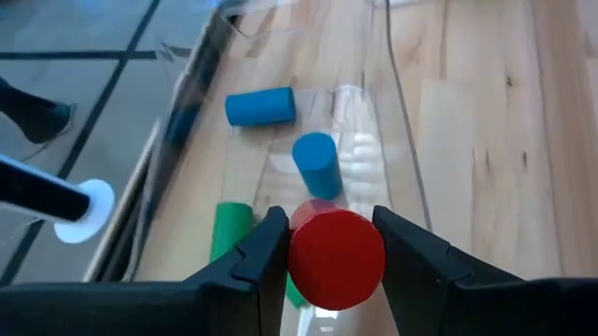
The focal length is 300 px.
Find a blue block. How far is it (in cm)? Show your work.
Pixel: (314, 148)
Endpoints: (300, 170), (338, 163)
Apparent size = sqrt((338 - 300)**2 + (170 - 163)**2) = 39 px
Actual size ~ 2.7 cm
Distance = focal length * actual size / apparent size = 300 * 2.7 / 39 = 20.8 cm
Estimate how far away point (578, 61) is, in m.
0.259
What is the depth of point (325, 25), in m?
0.344
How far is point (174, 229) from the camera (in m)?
0.278
